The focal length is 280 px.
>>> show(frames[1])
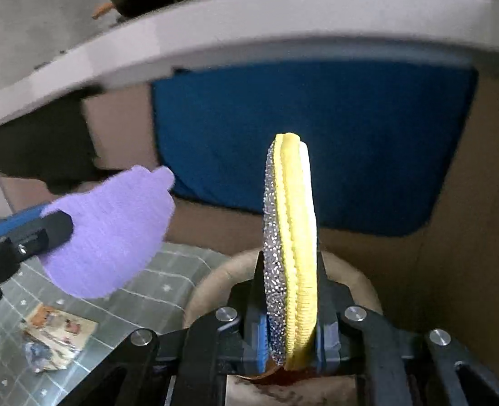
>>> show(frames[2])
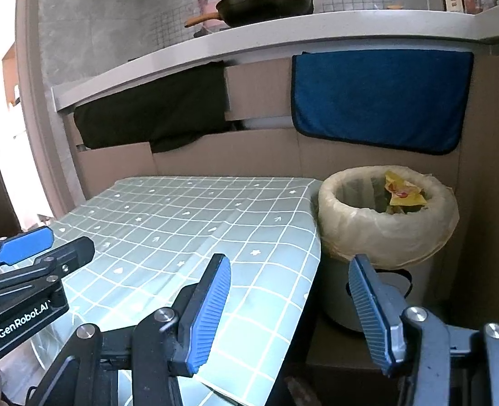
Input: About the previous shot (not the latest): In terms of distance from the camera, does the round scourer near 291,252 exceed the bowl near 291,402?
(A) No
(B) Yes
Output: A
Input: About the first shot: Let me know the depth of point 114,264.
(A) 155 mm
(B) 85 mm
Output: A
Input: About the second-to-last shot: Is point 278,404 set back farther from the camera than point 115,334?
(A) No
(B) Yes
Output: A
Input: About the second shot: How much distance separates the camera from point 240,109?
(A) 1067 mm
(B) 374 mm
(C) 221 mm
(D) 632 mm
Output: D
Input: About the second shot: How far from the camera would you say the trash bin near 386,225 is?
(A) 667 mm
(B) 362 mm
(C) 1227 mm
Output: B
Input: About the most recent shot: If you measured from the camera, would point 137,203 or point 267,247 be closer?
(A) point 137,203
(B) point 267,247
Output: B
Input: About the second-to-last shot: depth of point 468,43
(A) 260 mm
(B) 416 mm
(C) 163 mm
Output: C
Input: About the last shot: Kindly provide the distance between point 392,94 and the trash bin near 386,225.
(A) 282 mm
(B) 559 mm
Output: A
